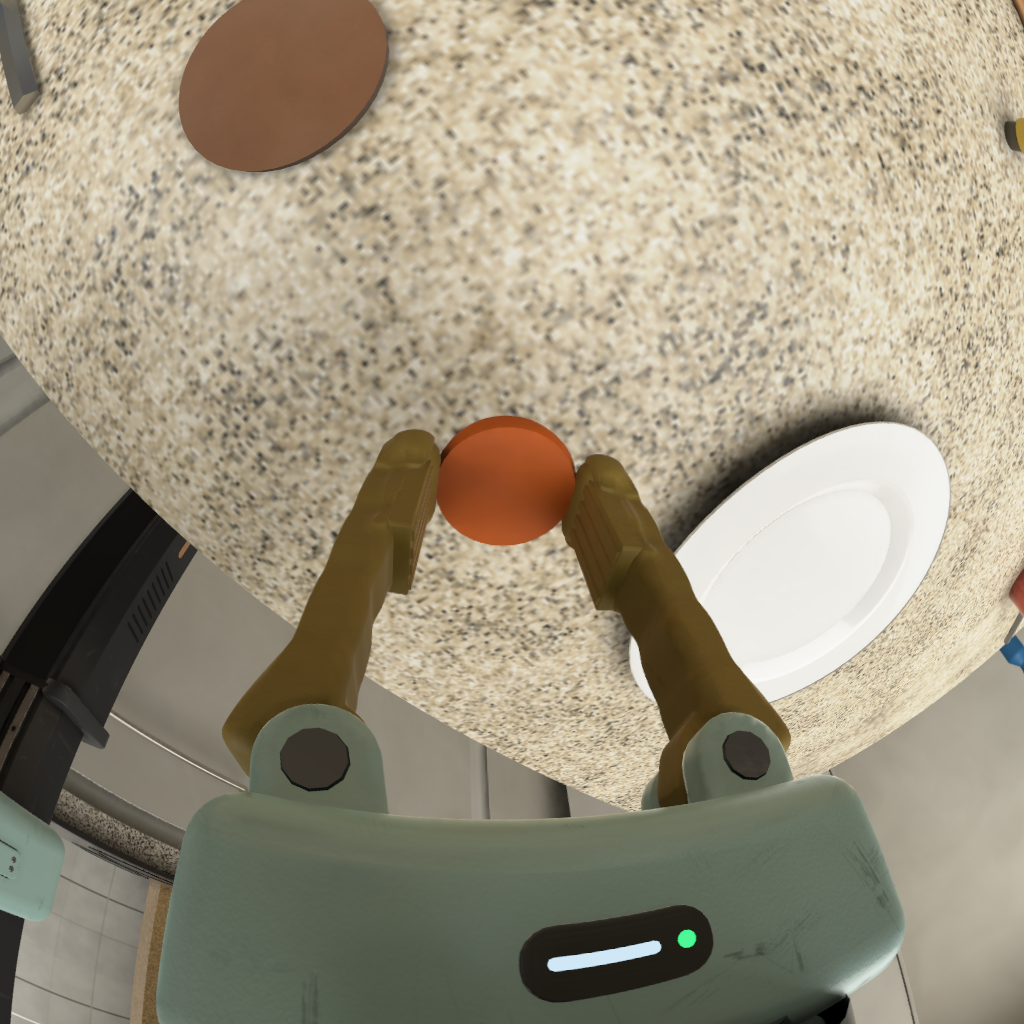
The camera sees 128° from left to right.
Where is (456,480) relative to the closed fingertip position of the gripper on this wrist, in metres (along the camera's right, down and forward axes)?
(-0.013, -0.002, -0.008)

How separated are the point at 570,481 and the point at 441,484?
37 millimetres

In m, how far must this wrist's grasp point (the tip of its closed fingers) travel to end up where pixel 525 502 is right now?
0.008

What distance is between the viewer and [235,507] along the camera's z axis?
0.219 metres

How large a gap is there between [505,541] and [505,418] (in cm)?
3.9

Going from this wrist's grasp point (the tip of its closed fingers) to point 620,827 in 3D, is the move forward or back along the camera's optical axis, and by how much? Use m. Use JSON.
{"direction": "back", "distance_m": 0.096}

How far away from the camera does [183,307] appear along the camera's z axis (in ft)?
0.511

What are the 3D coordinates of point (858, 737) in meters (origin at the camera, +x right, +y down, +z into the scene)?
(0.578, 0.376, 0.549)

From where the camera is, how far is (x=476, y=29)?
104 mm

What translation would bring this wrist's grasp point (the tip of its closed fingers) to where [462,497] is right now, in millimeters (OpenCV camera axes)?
(-12, 3, -4)

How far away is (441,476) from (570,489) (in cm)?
3.7

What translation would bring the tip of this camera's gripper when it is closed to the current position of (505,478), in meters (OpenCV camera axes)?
(0.001, -0.002, -0.007)

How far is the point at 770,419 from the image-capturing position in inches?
8.31

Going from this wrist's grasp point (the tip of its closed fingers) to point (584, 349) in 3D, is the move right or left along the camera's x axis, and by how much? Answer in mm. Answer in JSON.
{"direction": "right", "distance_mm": 33}

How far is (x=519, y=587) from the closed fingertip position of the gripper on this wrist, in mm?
139

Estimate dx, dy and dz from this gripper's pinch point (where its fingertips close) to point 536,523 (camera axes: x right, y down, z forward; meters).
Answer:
(0.010, 0.011, 0.003)

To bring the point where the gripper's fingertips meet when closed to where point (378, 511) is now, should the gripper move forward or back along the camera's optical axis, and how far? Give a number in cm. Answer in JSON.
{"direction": "back", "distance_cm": 3.7}

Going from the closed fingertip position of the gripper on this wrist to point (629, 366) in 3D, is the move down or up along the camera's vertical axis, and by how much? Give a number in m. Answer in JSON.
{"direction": "up", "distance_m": 0.057}

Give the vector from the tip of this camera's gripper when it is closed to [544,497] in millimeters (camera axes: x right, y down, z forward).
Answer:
(12, 3, -3)

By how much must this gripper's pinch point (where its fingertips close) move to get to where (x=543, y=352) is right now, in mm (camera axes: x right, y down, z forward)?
(16, -60, 51)
